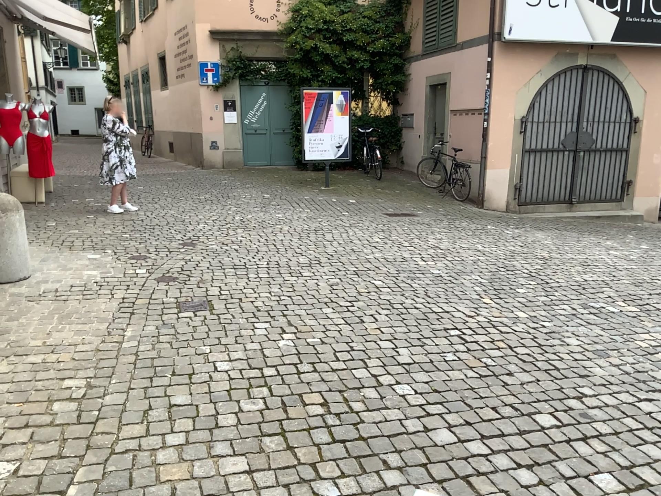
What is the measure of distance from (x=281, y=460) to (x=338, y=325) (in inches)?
62.6

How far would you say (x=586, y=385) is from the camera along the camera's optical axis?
313 centimetres

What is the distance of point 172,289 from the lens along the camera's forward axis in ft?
14.4

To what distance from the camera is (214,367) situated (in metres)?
3.06

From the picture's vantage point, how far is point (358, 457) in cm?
232

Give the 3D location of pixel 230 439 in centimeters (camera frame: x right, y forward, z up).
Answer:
(-42, 239, -83)

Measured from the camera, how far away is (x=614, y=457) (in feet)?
8.00

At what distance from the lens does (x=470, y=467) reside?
230 cm

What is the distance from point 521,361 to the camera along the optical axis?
3.40 m

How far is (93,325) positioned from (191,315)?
2.08 ft

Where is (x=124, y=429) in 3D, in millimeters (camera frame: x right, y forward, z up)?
(-891, 2424, -800)

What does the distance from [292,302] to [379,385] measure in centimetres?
143

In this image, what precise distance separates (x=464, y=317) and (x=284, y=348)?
1540 mm

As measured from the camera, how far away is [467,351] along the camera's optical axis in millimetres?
3506

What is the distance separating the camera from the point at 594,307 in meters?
4.66

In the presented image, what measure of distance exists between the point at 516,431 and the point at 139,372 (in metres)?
1.96

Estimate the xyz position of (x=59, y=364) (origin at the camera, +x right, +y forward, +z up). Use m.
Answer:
(-1.45, 2.99, -0.63)

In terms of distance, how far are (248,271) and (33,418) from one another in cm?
266
